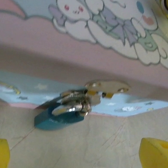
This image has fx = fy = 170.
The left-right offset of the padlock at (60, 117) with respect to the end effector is 0.8 cm to the left.
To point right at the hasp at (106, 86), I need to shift 1.4 cm to the right and 3.9 cm up.
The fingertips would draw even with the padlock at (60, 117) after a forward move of 1.2 cm.
